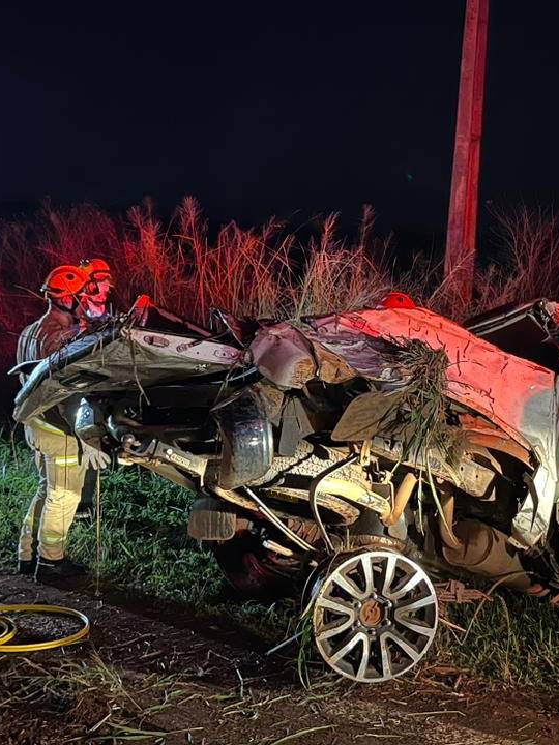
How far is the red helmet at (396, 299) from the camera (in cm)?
506.2
